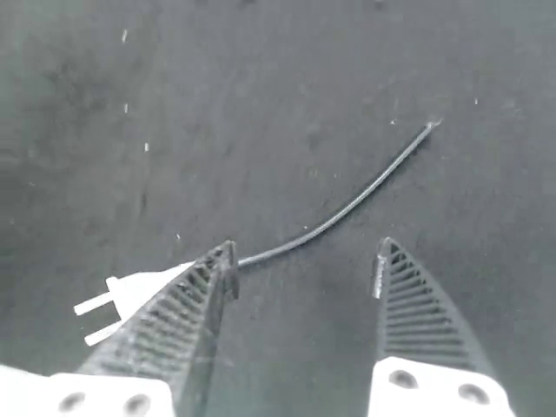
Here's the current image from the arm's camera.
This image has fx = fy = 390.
Would you say the plug at (138, 290) lies more than 36 centimeters from where the camera is? Yes or no?
No.

For the log: distance between point (251, 293) and the plug at (138, 290) in cm?
Roughly 4.8 centimeters.

How far apart, point to point, are point (493, 212) and point (479, 69) in cm?
Roughly 7.6 centimeters.

Find the distance between point (389, 132) and the camera. I need it in cm.
Roughly 19.5 centimeters.

